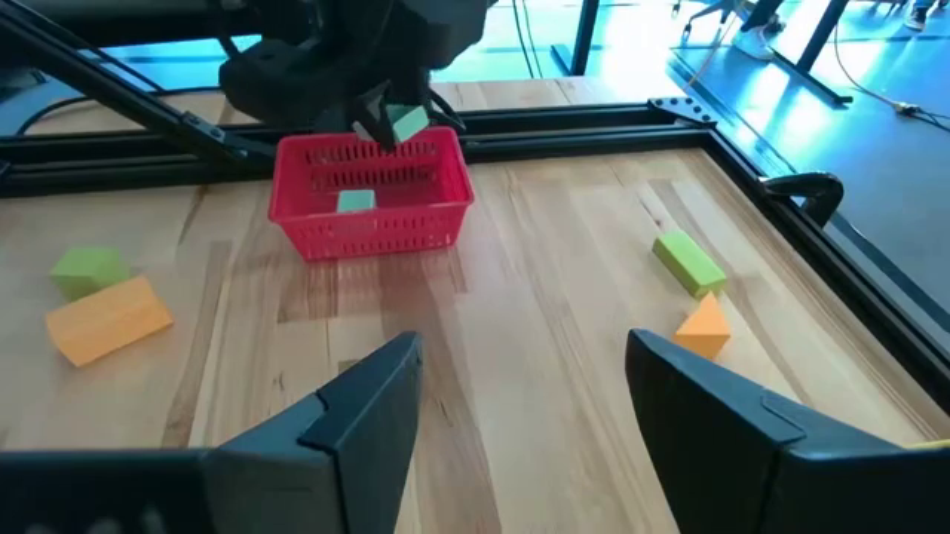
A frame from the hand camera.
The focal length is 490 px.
Does a tool sliding straight from the light green block at column 677, row 251 to the orange block at column 120, row 313 move toward the image's left edge? -> yes
To crop away whatever lies beyond the light green block at column 677, row 251, on the side opposite the orange block at column 120, row 313, which edge of the image would you trim, right or left? -> right
Could a small rightward step, from the camera's view, help line the gripper up with the teal block at column 364, row 195? -> no
If you scatter-plot the objects' pixel coordinates on matplotlib's default y-up axes without inverting them, which of the teal block at column 364, row 195 or the orange block at column 120, row 313 is plotted higher? -> the orange block
